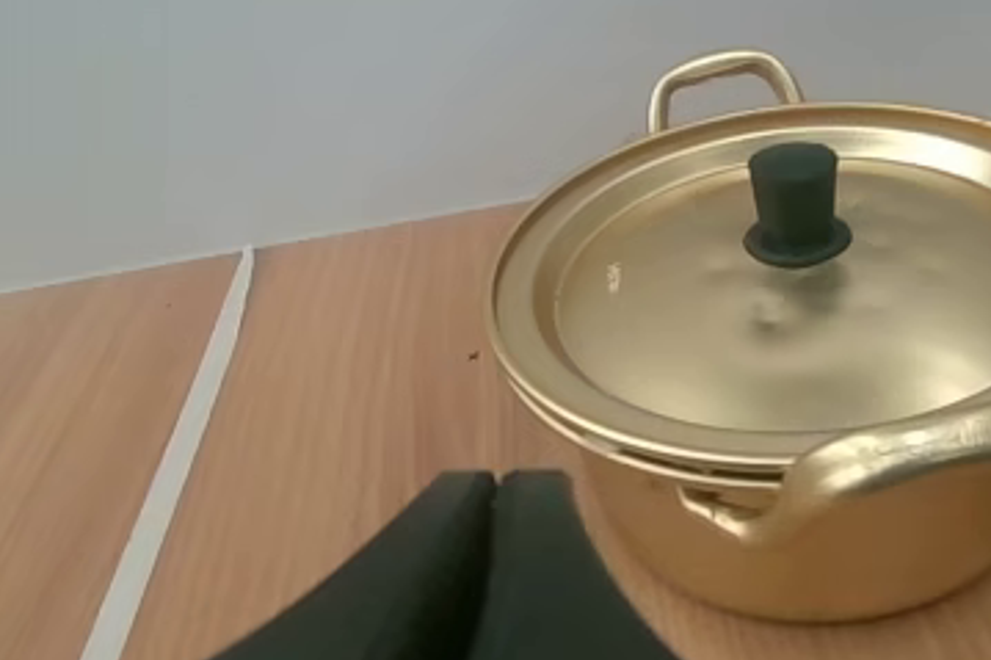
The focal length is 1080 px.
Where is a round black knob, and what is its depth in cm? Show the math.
Position in the image: (793, 233)
Opposite edges: (799, 142), (799, 266)
Apparent span = 266 - 142 = 124 px
Physical span ≈ 3.3 cm
Depth = focal length * physical span / apparent span = 1080 * 3.3 / 124 = 28.7 cm
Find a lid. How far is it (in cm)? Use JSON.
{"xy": [757, 285], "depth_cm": 27.7}
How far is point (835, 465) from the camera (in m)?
0.198
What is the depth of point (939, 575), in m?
0.262
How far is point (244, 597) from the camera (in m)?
0.315
